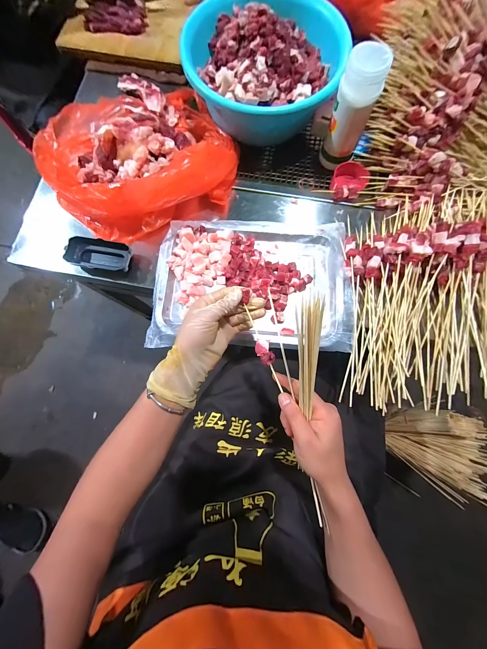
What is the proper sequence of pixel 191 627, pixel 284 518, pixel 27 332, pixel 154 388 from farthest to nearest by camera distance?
pixel 27 332 → pixel 284 518 → pixel 154 388 → pixel 191 627

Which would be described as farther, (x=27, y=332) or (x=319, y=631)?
(x=27, y=332)

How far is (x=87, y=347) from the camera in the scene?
0.919 metres

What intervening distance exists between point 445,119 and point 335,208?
18.3 centimetres

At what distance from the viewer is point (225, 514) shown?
31.1cm

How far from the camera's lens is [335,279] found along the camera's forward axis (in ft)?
1.269

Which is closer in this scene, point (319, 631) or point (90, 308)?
point (319, 631)

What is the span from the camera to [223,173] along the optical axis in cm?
40.1

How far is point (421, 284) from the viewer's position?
0.369 meters

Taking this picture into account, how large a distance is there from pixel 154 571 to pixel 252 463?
17.1 centimetres

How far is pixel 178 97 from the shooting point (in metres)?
0.474

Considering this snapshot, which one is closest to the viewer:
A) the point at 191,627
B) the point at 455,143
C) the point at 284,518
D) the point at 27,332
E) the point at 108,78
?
the point at 191,627

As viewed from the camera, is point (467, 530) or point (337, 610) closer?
point (337, 610)

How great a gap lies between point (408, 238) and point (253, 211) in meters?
0.260

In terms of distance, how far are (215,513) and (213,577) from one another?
79 millimetres

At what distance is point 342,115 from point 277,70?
0.146 m

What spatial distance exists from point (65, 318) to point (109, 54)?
2.789 feet

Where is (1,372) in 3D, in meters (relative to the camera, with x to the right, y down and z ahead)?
(-0.950, 0.190, 0.911)

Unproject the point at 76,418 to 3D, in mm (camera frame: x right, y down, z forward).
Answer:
(-648, 365, 897)

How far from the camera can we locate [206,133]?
47.6 centimetres

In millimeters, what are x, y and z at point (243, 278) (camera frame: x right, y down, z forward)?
(0, -79, 392)

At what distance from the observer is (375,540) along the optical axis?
27.5 cm

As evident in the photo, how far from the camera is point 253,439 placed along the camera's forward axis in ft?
1.239
